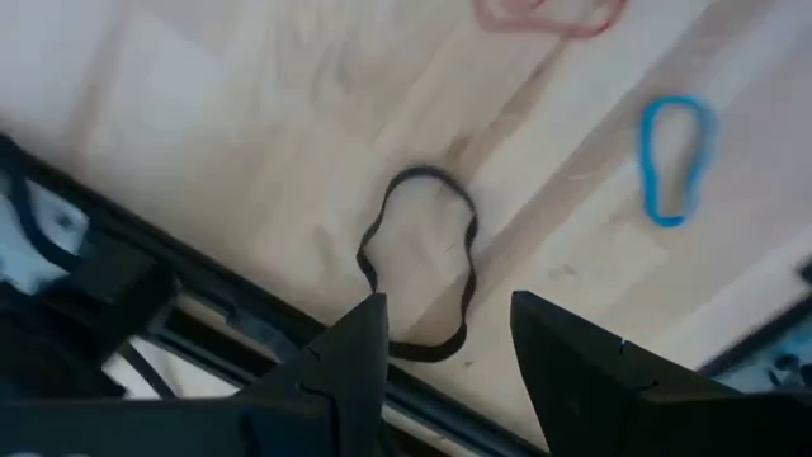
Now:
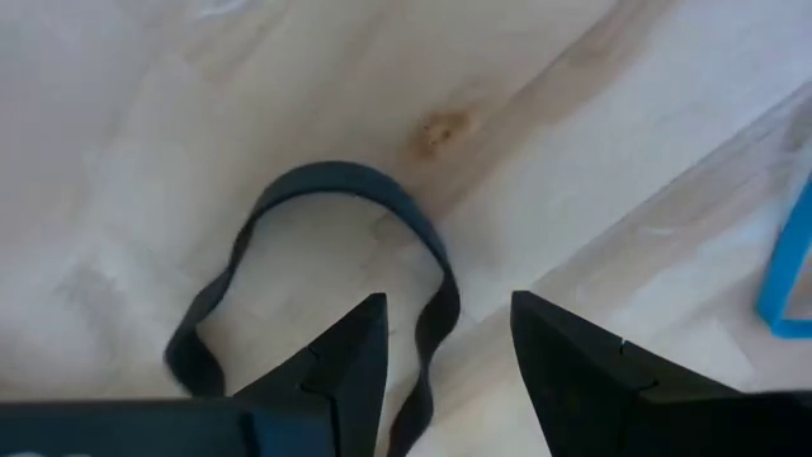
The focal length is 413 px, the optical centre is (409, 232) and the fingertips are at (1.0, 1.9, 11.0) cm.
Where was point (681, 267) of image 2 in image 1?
[597, 192]
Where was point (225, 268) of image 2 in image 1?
[375, 221]
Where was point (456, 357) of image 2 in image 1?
[488, 256]
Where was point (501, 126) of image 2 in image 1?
[485, 140]
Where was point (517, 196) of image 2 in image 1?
[500, 168]
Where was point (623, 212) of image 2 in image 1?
[554, 170]
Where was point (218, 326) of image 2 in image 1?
[375, 247]
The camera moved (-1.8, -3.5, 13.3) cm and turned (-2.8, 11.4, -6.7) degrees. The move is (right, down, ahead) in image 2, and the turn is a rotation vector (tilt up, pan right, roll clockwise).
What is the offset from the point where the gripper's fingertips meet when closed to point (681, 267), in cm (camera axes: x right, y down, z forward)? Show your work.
Match in image 1: (597, 192)
Lens distortion: small
Corrected for the turn = (597, 192) rotated by (2.8, -11.4, 6.7) degrees = (510, 191)
Disparity in x = 510 − 681 = -171 px
Pixels from centre = 510 − 409 = 101 px
Depth = (focal length × move right − pixels from centre × move ahead) / disparity = (413 × (-1.8) − 101 × 13.3) / (-171) = (-743.4 − 1343.3) / (-171) = -2086.7 / (-171) = 12.2 cm
Right of the camera ≈ 8.2 cm
Down from the camera ≈ 1.0 cm
From the fingertips = (right, down, depth) − fingertips = (8.2, 1.0, 12.2) − (1.0, 1.9, 11.0) = (7.2, -0.9, 1.2) cm
Would closing now pinch that exact spot? no
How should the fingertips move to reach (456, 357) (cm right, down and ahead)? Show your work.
Match in image 1: (488, 256)
Lens distortion: small
Corrected for the turn = (488, 256) rotated by (2.8, -11.4, 6.7) degrees = (403, 240)
Disparity in y = 240 − 357 = -117 px
Pixels from centre = 240 − 232 = 8 px
Depth = (focal length × move down − pixels from centre × move ahead) / disparity = (413 × (-3.5) − 8 × 13.3) / (-117) = (-1445.5 − 106.4) / (-117) = -1551.9 / (-117) = 13.3 cm
Right of the camera = (x − centre x) × depth / focal length = (456 − 409) × 13.3 / 413 = 1.5 cm
Down from the camera = (y − centre y) × depth / focal length = (357 − 232) × 13.3 / 413 = 4.0 cm
From the fingertips = (right, down, depth) − fingertips = (1.5, 4.0, 13.3) − (1.0, 1.9, 11.0) = (0.5, 2.1, 2.3) cm
Would closing now pinch that exact spot? no
